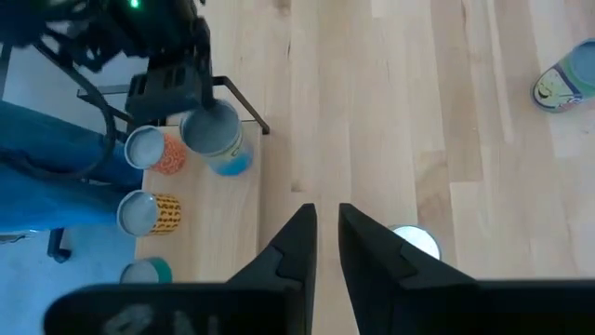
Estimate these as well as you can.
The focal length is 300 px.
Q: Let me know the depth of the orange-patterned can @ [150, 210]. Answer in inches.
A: ~16.3 in
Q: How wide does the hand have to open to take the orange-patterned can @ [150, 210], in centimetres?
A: ~5.8 cm
